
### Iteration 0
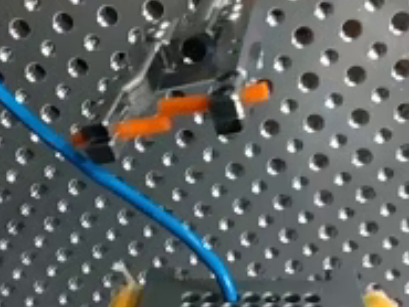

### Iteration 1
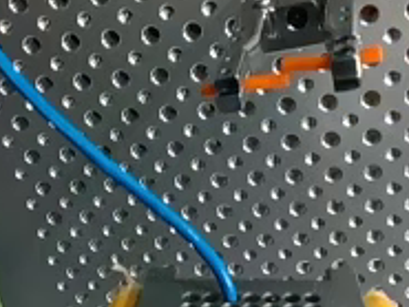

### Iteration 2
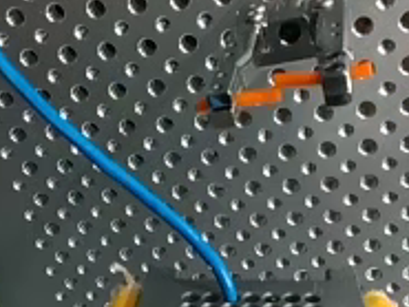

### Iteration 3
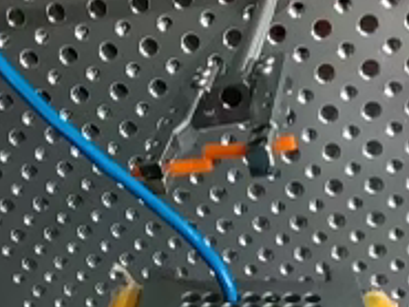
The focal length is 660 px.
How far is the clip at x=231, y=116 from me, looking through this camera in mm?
190 millimetres
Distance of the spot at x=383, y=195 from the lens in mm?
330 millimetres
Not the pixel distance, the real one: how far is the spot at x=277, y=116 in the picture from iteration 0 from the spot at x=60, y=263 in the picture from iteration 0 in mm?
146 millimetres
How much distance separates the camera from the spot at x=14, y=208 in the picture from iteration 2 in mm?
383 millimetres
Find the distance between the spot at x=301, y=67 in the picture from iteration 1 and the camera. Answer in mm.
143 millimetres
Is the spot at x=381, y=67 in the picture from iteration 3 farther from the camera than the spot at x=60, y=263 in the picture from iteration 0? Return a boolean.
false
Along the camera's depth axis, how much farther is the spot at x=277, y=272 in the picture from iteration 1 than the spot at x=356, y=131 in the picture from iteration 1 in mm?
51 millimetres
